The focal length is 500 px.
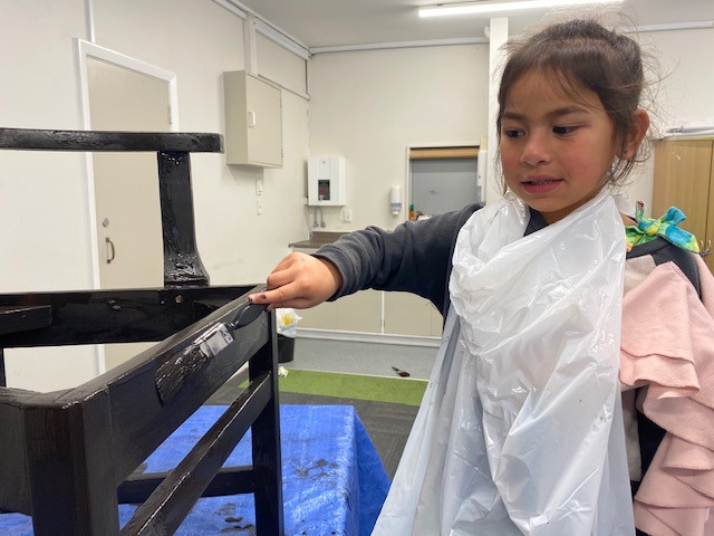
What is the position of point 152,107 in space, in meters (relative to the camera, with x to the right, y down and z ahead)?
(-1.09, -0.85, 2.64)

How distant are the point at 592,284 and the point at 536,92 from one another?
27 cm

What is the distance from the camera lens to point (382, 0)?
3.36 m

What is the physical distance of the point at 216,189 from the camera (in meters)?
3.27

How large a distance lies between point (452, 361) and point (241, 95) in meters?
2.98

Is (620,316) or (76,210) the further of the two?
(76,210)

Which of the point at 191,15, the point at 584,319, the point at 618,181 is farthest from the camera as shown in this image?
the point at 191,15

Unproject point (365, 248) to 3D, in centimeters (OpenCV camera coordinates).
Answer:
(1, -3, 86)

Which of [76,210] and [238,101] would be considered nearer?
[76,210]

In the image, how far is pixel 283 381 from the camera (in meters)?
3.39

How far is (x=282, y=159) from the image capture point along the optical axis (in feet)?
13.5

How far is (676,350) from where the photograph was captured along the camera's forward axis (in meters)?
0.61

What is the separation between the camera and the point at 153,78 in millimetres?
2645

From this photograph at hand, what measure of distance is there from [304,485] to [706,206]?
3.85 metres

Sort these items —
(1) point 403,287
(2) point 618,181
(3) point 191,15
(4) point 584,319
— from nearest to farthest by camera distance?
(4) point 584,319, (2) point 618,181, (1) point 403,287, (3) point 191,15

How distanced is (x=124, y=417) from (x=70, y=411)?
0.18 ft

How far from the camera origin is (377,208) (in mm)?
4668

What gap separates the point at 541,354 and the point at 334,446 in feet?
2.24

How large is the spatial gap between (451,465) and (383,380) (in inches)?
110

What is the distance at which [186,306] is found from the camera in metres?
0.76

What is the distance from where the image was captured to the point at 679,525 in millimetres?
616

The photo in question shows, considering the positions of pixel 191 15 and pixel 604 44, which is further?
pixel 191 15

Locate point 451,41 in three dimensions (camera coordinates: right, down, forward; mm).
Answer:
(807, -1934, 4270)
